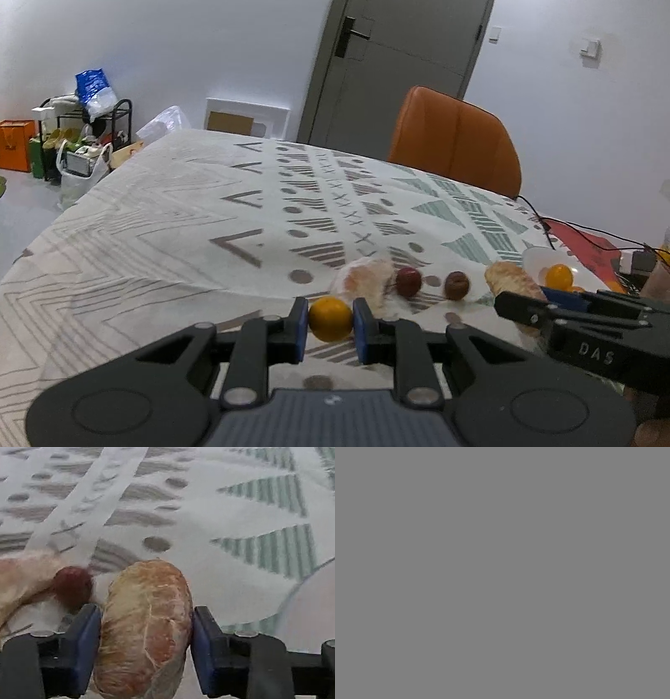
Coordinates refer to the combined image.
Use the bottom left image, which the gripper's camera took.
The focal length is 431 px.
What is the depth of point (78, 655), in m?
0.097
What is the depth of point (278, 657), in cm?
8.4
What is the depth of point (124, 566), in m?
0.274
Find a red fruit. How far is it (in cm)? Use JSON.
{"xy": [74, 585], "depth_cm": 23.7}
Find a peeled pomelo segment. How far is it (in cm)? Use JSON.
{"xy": [143, 634], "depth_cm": 12.6}
